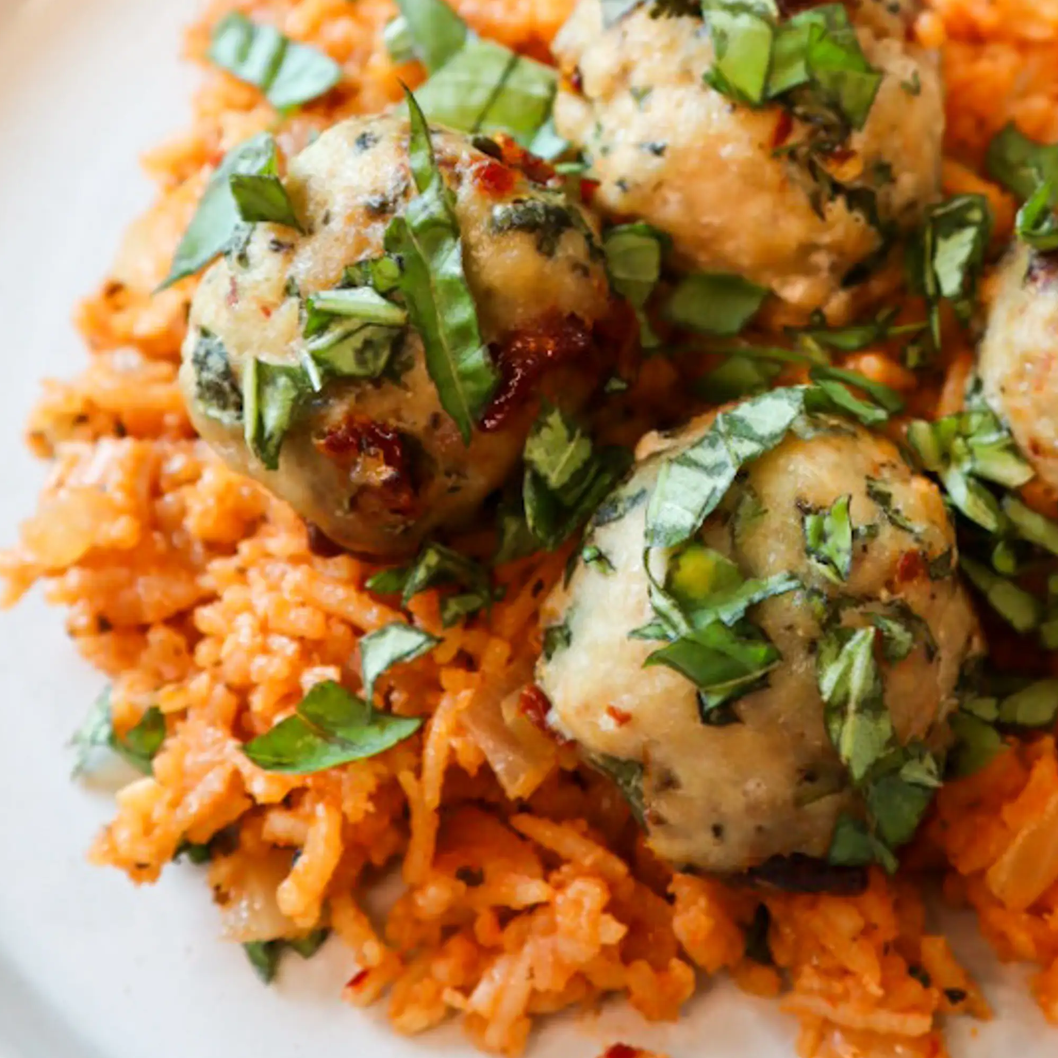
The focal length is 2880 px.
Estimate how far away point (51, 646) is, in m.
0.352
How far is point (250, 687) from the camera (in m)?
0.335
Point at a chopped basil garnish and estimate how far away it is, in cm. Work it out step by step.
Position in the image: (443, 302)
Edge pixels: (428, 162), (473, 434)
Apparent size = √((473 - 428)² + (434 - 162)²) = 276 px
True size ≈ 3.1 cm
Distance from the camera = focal length · true size / apparent size = 2880 · 3.1 / 276 = 32.3 cm
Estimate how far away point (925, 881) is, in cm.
33.3
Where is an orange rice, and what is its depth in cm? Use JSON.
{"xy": [503, 790], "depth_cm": 33.0}
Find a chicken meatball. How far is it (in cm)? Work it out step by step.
Position in the image: (813, 616)
Edge pixels: (634, 808), (921, 473)
Apparent size = √((921 - 634)² + (808 - 473)²) = 441 px
True size ≈ 4.7 cm
Distance from the camera = focal length · true size / apparent size = 2880 · 4.7 / 441 = 30.7 cm
